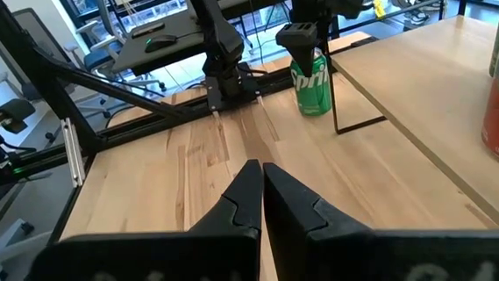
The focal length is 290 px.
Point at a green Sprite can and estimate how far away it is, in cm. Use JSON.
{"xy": [311, 87], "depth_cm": 50.8}
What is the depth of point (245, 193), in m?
0.076
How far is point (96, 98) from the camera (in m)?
3.144
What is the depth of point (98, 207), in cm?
52.0
